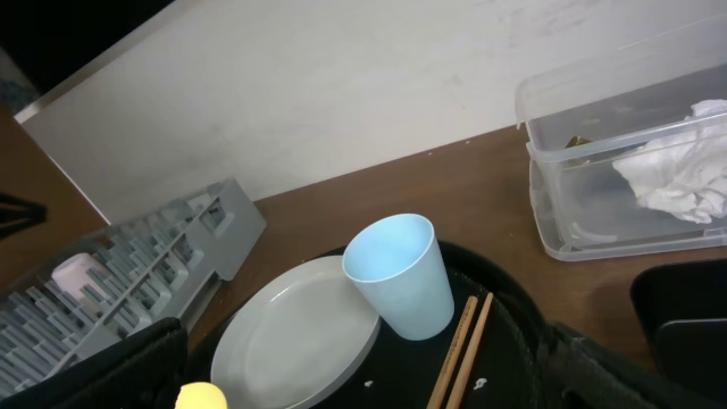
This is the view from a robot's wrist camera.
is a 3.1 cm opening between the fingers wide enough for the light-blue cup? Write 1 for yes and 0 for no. 0
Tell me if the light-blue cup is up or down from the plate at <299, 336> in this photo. up
